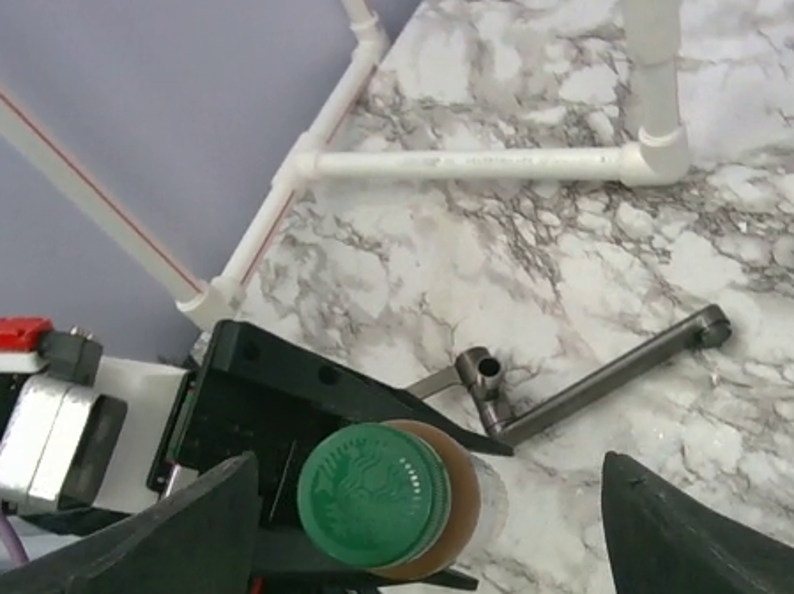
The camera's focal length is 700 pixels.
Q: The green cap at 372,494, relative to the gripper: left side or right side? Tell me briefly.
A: Easy: left.
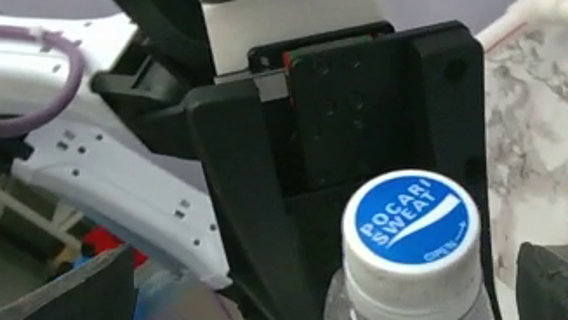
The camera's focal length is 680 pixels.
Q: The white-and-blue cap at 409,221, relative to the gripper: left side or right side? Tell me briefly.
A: Easy: right.
